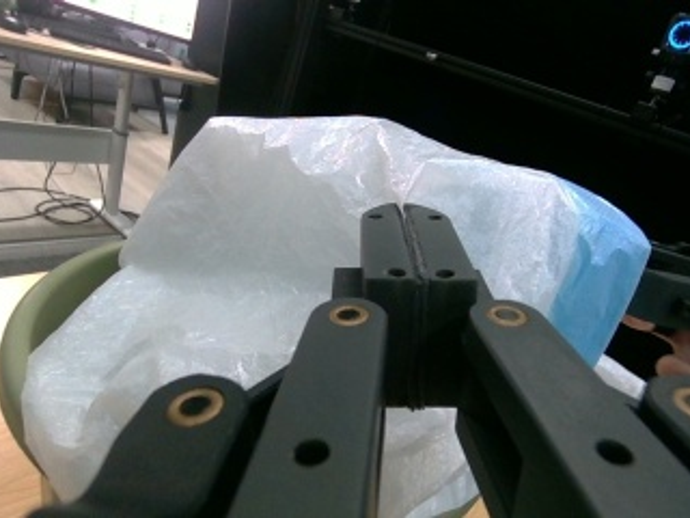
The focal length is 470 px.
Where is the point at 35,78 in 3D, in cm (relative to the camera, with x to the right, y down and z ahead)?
(-219.5, -128.3, 344.1)

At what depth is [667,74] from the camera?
971mm

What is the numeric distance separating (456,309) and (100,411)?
114 millimetres

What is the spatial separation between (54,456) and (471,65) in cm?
129.3

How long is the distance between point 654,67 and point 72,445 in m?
1.270

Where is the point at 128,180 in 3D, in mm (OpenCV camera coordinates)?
(-1169, -427, 2602)

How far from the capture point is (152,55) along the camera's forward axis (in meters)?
1.669

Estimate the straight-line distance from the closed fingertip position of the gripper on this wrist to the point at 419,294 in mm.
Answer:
26

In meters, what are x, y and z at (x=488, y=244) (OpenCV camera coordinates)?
(0.049, -0.005, 0.156)

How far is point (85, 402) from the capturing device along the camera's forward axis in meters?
0.145

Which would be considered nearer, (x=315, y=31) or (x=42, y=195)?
(x=315, y=31)

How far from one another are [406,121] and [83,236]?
1.355m

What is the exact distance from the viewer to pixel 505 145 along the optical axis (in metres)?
1.240

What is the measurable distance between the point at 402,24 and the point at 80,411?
1515mm

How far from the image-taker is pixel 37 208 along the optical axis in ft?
6.597

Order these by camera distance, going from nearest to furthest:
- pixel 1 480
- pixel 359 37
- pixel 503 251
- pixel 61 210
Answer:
pixel 503 251 < pixel 1 480 < pixel 359 37 < pixel 61 210

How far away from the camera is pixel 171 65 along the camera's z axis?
167.2 centimetres

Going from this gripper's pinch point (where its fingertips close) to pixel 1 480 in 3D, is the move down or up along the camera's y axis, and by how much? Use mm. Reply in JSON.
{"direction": "down", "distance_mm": 155}

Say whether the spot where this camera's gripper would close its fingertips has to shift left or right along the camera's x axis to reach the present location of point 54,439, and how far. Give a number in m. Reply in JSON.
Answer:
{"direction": "left", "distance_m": 0.095}

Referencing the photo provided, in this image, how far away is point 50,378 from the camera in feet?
0.513

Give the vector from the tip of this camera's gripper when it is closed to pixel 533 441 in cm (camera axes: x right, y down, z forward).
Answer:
(1.2, 2.7, -5.2)

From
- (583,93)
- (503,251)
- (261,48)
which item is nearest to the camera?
(503,251)

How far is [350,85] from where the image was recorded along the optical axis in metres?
1.552

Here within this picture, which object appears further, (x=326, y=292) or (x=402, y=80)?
(x=402, y=80)

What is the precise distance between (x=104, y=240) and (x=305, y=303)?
2.015 meters

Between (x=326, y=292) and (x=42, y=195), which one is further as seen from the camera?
(x=42, y=195)

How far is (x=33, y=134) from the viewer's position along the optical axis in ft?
5.777
